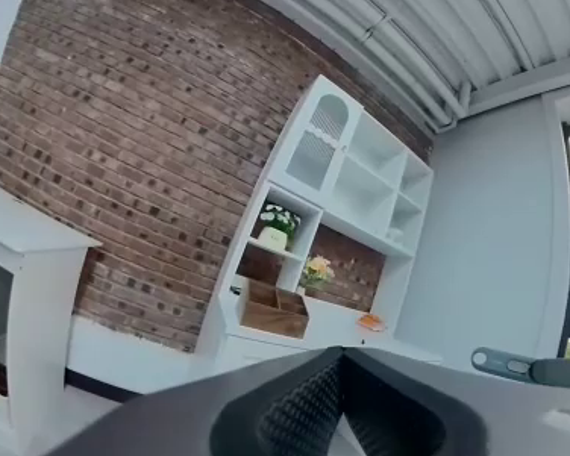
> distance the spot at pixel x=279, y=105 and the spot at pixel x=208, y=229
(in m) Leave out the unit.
0.84
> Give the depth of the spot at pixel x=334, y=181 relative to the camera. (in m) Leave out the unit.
1.07
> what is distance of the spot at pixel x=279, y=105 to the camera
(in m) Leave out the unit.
1.34
